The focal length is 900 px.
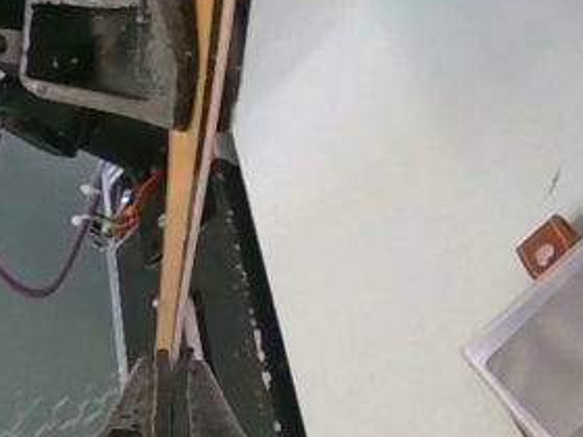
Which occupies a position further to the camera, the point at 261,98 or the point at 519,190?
the point at 261,98

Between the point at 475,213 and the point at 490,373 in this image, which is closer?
the point at 490,373

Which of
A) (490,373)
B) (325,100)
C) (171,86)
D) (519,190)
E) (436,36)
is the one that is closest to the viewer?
(171,86)

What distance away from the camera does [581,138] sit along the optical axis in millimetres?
402

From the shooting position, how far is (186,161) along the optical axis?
6.83 inches

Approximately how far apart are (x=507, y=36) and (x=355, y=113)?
0.324ft

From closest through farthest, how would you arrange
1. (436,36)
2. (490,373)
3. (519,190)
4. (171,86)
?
(171,86), (490,373), (519,190), (436,36)

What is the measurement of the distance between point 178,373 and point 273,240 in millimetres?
403

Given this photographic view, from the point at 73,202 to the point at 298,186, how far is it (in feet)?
0.94

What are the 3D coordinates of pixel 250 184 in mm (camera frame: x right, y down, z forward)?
(-27, -21, 571)

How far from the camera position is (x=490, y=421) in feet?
1.26

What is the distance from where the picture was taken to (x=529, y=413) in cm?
35.3

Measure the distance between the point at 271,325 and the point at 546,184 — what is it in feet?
0.58

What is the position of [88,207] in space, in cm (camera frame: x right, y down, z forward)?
(-16.5, -0.9, 71.3)

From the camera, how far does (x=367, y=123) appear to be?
509 millimetres

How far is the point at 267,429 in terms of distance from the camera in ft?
1.56

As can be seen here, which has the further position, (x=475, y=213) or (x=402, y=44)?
(x=402, y=44)

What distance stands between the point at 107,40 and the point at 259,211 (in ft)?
1.11

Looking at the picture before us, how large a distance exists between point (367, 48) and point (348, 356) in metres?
0.18

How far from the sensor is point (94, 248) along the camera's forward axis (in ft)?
2.27

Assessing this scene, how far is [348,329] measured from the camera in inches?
18.19

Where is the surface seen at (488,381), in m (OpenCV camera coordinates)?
(0.076, 0.065, 0.362)

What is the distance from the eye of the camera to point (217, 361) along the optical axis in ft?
1.74
